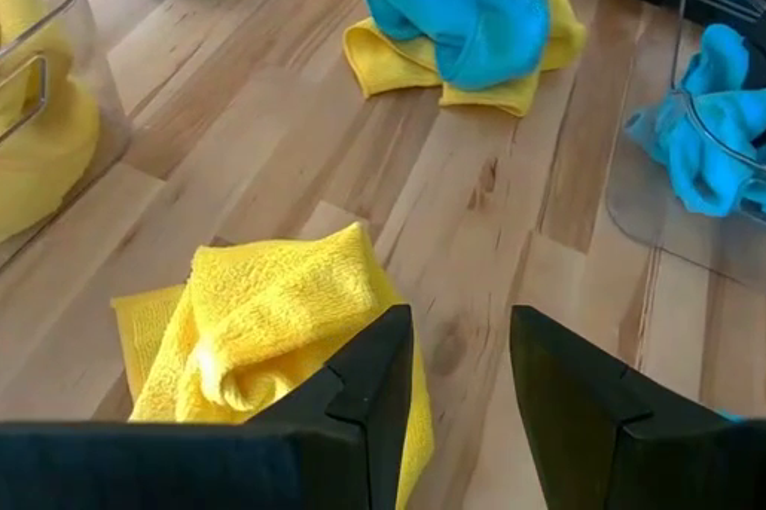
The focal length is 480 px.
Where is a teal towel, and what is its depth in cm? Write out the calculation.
Pixel: (481, 12)
Opposite edges: (383, 32), (548, 32)
Span in the image = 548 − 383 = 165 px
Real span ≈ 12.2 cm
Depth = focal length × real span ÷ span in the image = 480 × 12.2 ÷ 165 = 35.5 cm
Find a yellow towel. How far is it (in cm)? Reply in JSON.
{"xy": [246, 329], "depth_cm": 21.1}
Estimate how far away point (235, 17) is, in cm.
36.3
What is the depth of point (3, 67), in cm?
22.4
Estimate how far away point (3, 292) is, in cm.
24.9
